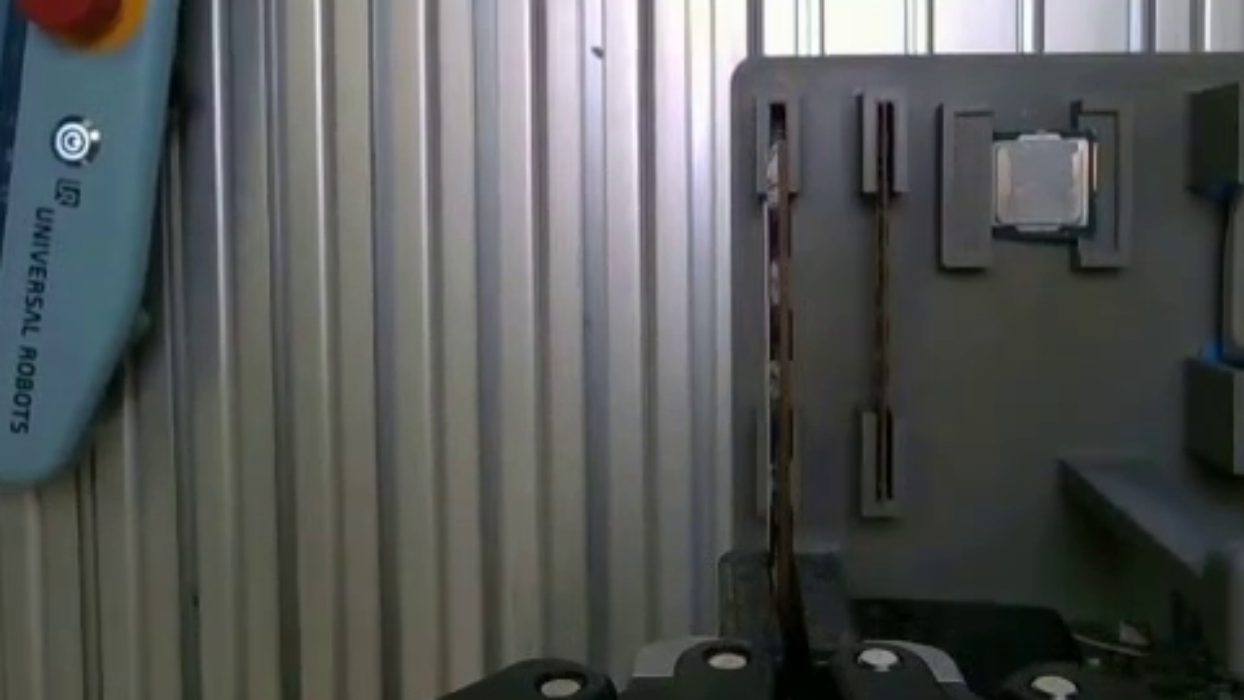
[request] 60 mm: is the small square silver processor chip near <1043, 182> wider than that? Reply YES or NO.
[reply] NO.
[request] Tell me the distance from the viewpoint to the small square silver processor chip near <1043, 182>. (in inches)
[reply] 13.8 in.
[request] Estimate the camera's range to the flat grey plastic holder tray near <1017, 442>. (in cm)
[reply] 36.3 cm.
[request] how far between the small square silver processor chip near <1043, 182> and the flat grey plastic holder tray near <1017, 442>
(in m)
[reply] 0.092 m.
